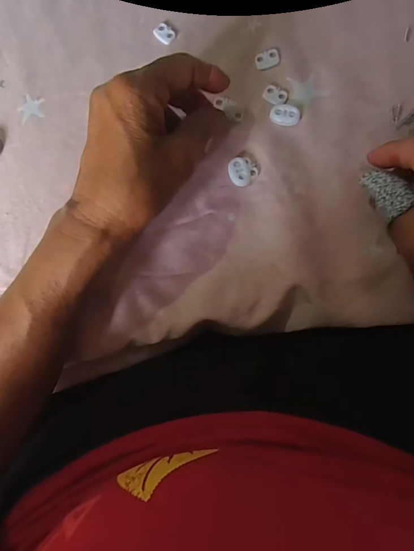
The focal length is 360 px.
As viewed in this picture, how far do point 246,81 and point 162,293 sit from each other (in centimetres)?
17.9

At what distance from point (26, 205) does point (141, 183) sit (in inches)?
5.25

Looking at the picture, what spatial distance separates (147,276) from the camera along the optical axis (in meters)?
0.268

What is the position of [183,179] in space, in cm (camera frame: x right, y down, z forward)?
(-1.5, -6.1, 22.5)

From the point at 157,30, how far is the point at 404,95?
0.201 meters

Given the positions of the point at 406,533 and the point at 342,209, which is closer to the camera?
the point at 406,533

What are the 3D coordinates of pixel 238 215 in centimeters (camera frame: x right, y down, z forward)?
(2.4, -4.5, 26.9)

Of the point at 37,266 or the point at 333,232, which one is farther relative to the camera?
the point at 333,232

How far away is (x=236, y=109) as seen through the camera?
27.7 centimetres

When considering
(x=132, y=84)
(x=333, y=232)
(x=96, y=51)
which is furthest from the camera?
(x=96, y=51)

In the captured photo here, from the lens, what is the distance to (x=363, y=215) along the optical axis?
0.852 feet

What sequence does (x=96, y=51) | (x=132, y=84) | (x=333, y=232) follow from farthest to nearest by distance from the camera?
(x=96, y=51), (x=333, y=232), (x=132, y=84)

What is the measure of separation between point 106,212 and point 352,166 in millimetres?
182

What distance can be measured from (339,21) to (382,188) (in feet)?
0.513

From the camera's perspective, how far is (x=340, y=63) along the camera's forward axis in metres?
0.277

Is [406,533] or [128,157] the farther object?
[128,157]

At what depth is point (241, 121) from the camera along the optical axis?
276mm

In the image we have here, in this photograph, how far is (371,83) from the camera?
0.887 feet

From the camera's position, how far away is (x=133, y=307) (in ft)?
0.870

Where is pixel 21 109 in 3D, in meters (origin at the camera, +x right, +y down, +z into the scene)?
(-0.154, -0.137, 0.295)

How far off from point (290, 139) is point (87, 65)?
177 mm

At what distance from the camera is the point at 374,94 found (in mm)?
269

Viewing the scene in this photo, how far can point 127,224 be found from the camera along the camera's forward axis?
0.212 m
